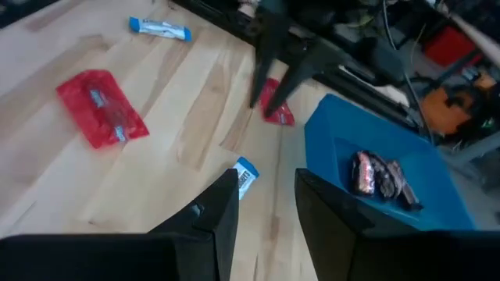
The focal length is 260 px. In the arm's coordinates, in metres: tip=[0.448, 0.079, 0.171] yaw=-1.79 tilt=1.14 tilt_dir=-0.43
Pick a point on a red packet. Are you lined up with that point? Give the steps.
Red packet: pixel (110, 123)
Where the gripper would land, going straight down: (180, 278)
Error right in the picture: about -0.106 m
Error up in the picture: about 0.138 m
Picture right, in the arm's axes = (cos(yaw), sin(yaw)) = (cos(-1.79), sin(-1.79)) = (-0.217, -0.976)
Picture up, in the arm's axes = (-sin(yaw), cos(yaw)) = (0.976, -0.217)
Move = error right * picture right + error up * picture up = -0.106 * (-0.217, -0.976) + 0.138 * (0.976, -0.217) = (0.158, 0.074) m
New position = tip + move = (0.448, 0.079) + (0.158, 0.074) = (0.606, 0.153) m
Distance to move = sqrt(0.158^2 + 0.074^2) = 0.174 m
Lined up (within 0.02 m)? 0.174 >= 0.02, so no
